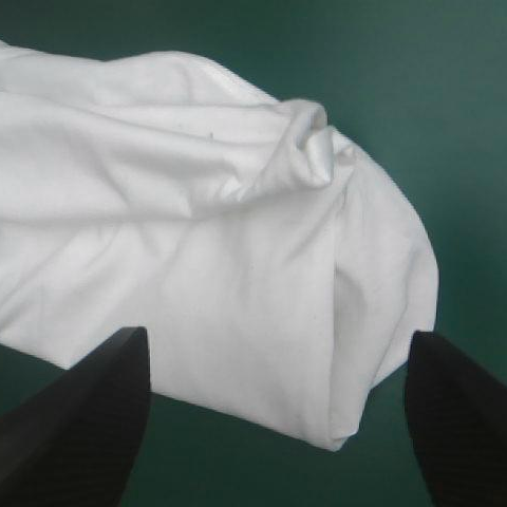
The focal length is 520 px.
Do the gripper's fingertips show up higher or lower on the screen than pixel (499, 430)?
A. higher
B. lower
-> A
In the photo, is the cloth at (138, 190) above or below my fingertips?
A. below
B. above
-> B
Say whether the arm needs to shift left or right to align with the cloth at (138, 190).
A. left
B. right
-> A
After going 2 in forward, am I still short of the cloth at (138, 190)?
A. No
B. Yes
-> B
